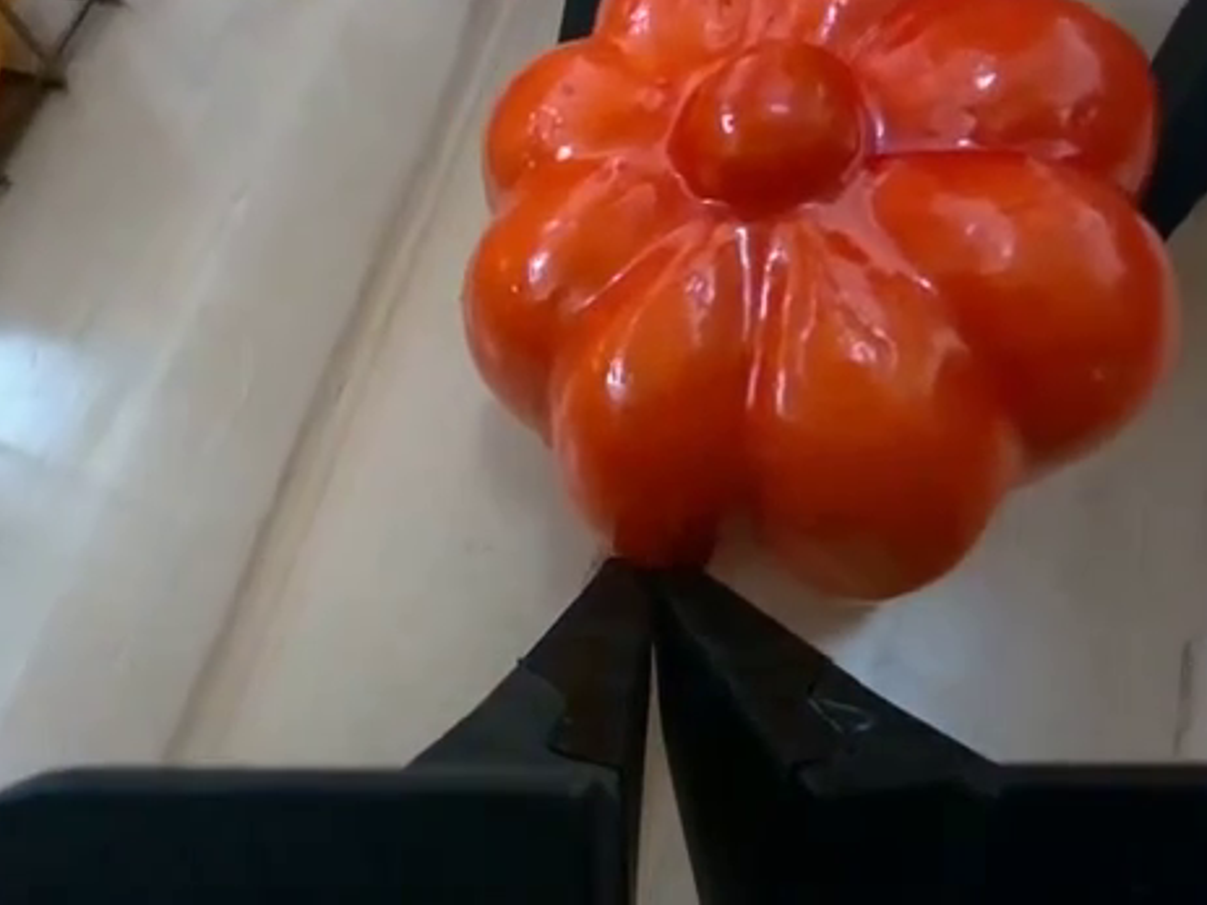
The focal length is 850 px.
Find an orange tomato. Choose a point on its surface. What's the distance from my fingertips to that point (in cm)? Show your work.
Where the fingertips would meet: at (654, 590), depth: about 11.0 cm
Orange tomato: at (819, 306), depth: about 8.2 cm
Forward = object depth - fingertip depth = 8.2 - 11.0 = -2.8 cm
Right of the fingertips: about 1.4 cm
Down from the fingertips: about -3.2 cm
Distance = sqrt(forward^2 + right^2 + down^2) = sqrt((-2.8)^2 + 1.4^2 + (-3.2)^2) = 4.5 cm
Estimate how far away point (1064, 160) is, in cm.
8.6
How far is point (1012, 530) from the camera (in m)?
0.126
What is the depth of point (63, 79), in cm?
18.9
